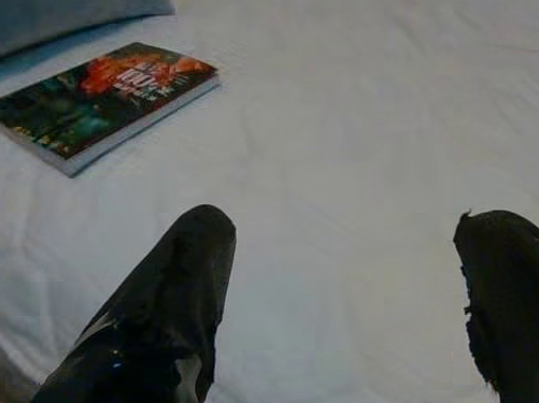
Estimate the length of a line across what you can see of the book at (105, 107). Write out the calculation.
Real size ≈ 20.6 cm
Edges: (19, 144), (208, 64)
Size in the image = √((208 − 19)² + (144 − 64)²) = 205 px
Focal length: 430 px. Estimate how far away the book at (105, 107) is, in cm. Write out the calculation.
Distance from the camera = focal length × real size ÷ size in the image = 430 × 20.6 ÷ 205 = 43.2 cm
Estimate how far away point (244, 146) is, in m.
0.417
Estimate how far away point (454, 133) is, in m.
0.453
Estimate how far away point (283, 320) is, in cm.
29.8
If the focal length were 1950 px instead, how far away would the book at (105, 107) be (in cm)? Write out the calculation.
Distance from the camera = focal length × real size ÷ size in the image = 1950 × 20.6 ÷ 205 = 196.0 cm
